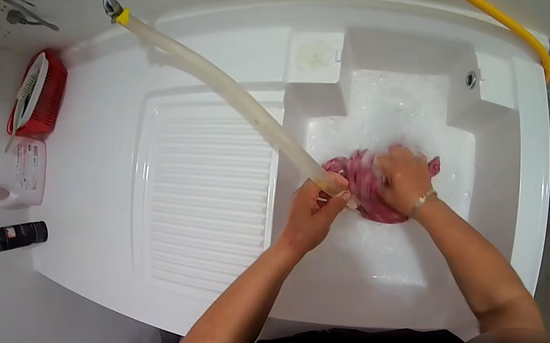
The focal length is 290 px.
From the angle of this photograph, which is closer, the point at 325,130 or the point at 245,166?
the point at 245,166

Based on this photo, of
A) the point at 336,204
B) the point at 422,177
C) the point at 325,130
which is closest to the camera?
the point at 336,204

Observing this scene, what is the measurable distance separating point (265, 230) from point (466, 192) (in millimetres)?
416

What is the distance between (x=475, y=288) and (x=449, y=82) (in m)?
0.405

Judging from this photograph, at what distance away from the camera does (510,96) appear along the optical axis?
1.146ft

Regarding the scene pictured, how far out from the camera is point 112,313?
781mm

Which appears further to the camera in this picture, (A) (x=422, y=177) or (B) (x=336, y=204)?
(A) (x=422, y=177)

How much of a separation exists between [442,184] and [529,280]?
0.886 ft

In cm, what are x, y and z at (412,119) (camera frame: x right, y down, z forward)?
(27.1, -11.1, 52.2)

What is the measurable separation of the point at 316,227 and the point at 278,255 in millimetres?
61

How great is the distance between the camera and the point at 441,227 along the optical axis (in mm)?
354

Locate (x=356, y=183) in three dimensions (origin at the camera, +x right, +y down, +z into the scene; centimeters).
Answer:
(13.7, 2.0, 47.1)

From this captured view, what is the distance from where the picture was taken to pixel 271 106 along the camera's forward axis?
0.462 metres

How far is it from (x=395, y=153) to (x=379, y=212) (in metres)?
0.115

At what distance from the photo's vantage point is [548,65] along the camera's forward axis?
30.5cm

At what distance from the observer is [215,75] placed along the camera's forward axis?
1.298ft

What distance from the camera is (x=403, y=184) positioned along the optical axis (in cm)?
41.0

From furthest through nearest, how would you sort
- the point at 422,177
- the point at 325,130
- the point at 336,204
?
the point at 325,130, the point at 422,177, the point at 336,204

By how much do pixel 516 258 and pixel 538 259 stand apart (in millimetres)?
47

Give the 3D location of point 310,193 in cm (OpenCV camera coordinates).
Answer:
(4.6, 3.0, 37.8)

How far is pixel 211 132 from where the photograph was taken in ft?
1.556

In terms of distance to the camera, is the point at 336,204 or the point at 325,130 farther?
the point at 325,130

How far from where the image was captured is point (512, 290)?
0.768 ft
